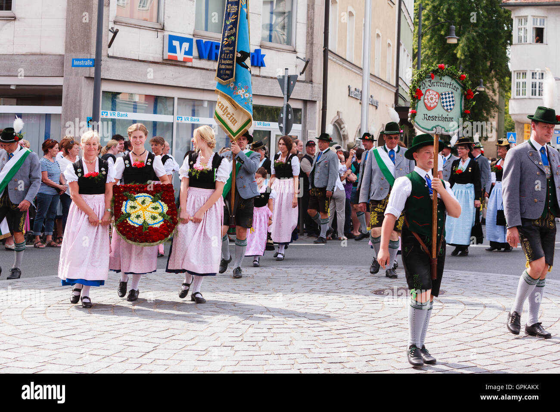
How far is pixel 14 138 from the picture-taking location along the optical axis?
9859 mm

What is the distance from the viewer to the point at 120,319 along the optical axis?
23.3 ft

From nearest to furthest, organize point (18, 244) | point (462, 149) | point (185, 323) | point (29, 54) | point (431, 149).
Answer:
point (431, 149) → point (185, 323) → point (18, 244) → point (462, 149) → point (29, 54)

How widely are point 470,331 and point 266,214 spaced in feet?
18.4

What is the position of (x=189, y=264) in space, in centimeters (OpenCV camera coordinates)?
(-98, 64, 798)

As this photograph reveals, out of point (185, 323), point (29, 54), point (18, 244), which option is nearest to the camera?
point (185, 323)

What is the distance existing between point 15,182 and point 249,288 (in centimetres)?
351

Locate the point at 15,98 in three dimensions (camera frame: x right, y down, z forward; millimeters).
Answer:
(-6637, -2684, 18391)

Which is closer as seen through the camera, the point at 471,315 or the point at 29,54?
the point at 471,315

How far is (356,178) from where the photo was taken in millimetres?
16922

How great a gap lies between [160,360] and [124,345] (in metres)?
0.58

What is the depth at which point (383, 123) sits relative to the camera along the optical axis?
34.3m

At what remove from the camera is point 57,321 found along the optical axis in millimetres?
6945

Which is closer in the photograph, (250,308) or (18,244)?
(250,308)

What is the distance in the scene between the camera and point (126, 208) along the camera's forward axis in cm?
779

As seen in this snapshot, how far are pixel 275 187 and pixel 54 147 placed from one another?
4.28 meters

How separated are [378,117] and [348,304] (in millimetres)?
25832

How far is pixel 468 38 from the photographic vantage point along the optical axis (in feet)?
153

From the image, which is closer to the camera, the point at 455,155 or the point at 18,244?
the point at 18,244

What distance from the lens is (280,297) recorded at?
8438 millimetres

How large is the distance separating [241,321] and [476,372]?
2.50 m

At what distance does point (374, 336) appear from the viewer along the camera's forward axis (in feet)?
21.2

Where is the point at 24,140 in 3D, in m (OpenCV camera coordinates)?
(-4.48, -1.14, 12.85)
